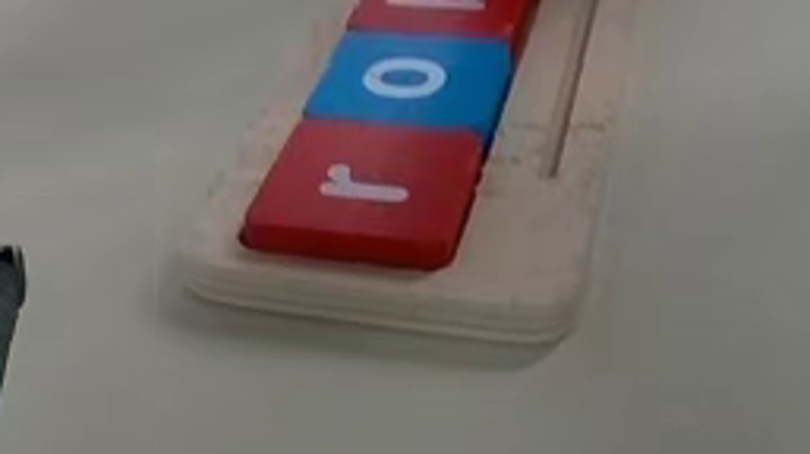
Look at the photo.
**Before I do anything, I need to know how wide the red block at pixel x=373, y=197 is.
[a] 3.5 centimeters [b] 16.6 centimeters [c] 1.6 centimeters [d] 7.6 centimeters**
[a]

